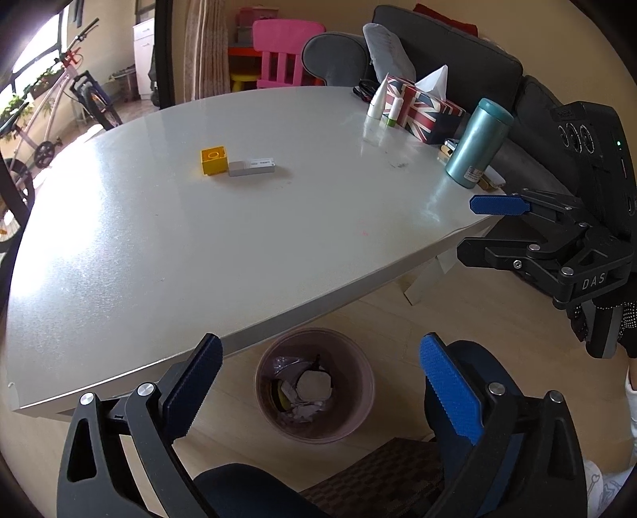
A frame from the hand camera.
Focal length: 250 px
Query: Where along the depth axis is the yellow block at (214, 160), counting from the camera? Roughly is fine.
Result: 25 cm
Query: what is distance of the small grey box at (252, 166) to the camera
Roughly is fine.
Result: 27 cm
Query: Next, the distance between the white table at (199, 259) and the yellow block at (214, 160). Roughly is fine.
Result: 13 cm
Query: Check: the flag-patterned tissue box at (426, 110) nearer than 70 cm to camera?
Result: yes
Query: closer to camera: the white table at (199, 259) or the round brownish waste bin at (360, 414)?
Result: the white table
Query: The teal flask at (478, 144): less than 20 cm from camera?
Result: no
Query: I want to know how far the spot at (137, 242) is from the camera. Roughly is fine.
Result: 20 cm
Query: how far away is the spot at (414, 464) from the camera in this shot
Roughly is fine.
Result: 31 cm
